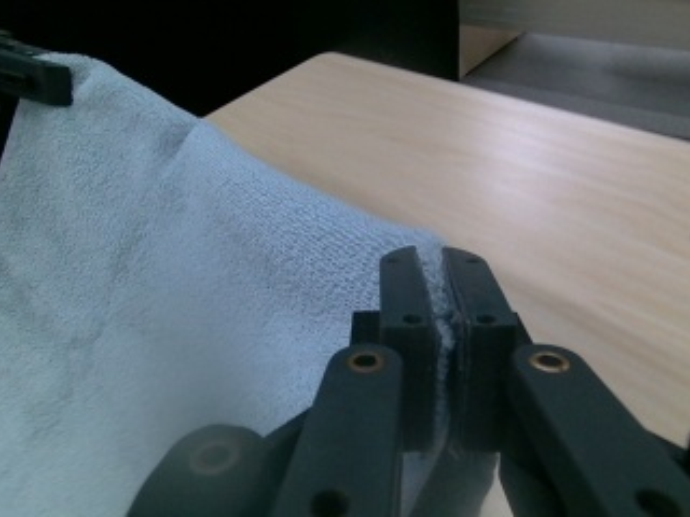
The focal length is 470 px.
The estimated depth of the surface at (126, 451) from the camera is 25.0 centimetres.
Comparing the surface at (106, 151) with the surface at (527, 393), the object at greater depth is the surface at (106, 151).
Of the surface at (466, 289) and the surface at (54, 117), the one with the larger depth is the surface at (54, 117).
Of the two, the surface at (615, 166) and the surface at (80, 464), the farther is the surface at (615, 166).
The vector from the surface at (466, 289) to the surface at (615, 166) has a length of 31.9 centimetres.
